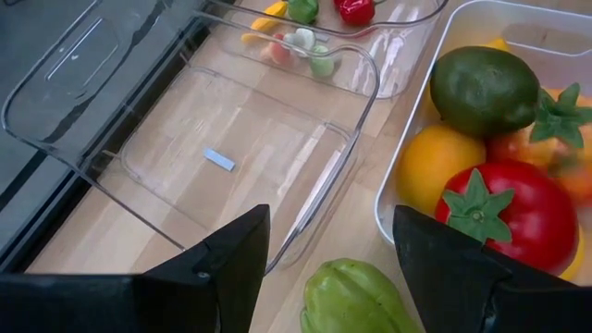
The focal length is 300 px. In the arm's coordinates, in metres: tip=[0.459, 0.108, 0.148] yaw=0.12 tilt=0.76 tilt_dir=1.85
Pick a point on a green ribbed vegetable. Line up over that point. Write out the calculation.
Green ribbed vegetable: pixel (356, 298)
Going straight down, the gripper lands at: (337, 258)
Gap right in the image ~ 0.011 m
Gap up in the image ~ -0.026 m
Image right, in the arm's axes = (cos(yaw), sin(yaw)) = (cos(0.12), sin(0.12)) = (0.993, 0.120)
Image up, in the arm's axes = (-sin(yaw), cos(yaw)) = (-0.120, 0.993)
Move = gap right * image right + gap up * image up = 0.011 * (0.993, 0.120) + (-0.026) * (-0.120, 0.993) = (0.014, -0.024) m
Goal = tip + move = (0.459, 0.108) + (0.014, -0.024) = (0.473, 0.084) m
Distance to move = sqrt(0.014**2 + (-0.024)**2) = 0.028 m
Lined up to begin with (within 0.02 m)? 0.028 >= 0.02, so no
